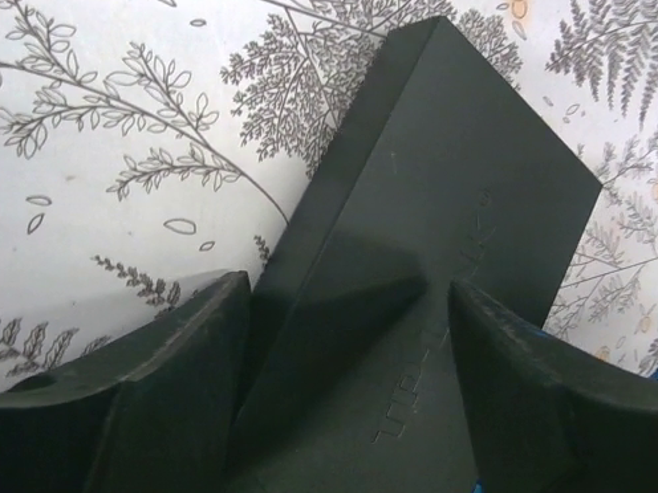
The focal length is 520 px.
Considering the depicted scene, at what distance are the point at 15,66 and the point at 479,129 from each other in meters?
0.121

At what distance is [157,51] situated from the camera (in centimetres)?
13.1

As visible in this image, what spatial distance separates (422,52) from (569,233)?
9.3cm

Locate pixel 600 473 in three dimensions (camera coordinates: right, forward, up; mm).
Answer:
(32, 61, -27)

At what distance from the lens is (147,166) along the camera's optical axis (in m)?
0.135

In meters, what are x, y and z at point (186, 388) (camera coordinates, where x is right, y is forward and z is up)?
(-0.026, 0.099, -0.027)

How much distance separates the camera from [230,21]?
0.455ft

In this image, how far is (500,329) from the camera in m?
0.103

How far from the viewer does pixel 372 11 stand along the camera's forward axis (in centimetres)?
16.0

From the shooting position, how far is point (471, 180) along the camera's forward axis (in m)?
0.156

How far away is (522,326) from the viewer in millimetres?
104

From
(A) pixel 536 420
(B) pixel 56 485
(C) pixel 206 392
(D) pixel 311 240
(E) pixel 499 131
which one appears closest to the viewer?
(B) pixel 56 485

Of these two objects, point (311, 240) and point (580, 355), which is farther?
point (311, 240)

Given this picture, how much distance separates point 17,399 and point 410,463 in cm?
12.8

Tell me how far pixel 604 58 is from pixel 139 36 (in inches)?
7.92

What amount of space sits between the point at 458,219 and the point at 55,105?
0.111 metres

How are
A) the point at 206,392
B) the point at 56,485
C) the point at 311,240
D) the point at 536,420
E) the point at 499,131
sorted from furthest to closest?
the point at 499,131 → the point at 311,240 → the point at 206,392 → the point at 536,420 → the point at 56,485

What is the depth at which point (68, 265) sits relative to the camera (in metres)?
0.130

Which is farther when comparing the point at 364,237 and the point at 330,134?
the point at 330,134

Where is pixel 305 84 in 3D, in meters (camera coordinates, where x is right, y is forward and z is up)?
(-0.007, 0.153, 0.048)

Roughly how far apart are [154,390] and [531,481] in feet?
0.206

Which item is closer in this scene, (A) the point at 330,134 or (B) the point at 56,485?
(B) the point at 56,485

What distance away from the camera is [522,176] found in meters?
0.167
